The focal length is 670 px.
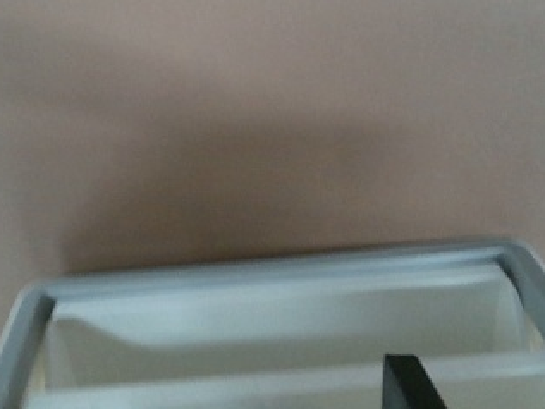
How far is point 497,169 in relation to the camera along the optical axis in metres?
0.362

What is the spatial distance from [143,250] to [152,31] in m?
0.130

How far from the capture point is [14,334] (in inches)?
13.56

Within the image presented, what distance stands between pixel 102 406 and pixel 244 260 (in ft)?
0.380

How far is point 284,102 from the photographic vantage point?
33.7 cm

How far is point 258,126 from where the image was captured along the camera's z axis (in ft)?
1.129

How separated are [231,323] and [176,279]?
39 millimetres

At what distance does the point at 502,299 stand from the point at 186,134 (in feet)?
0.626

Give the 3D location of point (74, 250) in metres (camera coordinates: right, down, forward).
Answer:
(-0.114, 0.026, 0.382)

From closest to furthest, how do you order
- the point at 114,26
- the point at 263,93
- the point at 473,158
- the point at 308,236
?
1. the point at 114,26
2. the point at 263,93
3. the point at 473,158
4. the point at 308,236

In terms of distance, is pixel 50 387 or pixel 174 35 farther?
pixel 50 387

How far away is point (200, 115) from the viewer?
13.38 inches

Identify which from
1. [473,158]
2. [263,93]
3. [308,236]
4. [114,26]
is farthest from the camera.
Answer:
[308,236]

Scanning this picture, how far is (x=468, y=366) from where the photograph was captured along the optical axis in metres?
0.320

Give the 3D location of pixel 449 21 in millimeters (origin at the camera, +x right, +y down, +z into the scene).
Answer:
(85, -88, 318)

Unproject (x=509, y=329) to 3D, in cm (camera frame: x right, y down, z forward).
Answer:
(12.5, 6.5, 37.0)

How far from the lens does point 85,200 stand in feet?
1.195

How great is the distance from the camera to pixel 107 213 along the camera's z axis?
36.9cm

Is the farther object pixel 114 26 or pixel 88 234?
pixel 88 234

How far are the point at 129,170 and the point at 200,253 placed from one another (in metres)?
0.065

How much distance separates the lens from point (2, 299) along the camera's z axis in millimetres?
399

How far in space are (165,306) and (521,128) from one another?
0.211m

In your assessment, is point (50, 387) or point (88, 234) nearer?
point (50, 387)
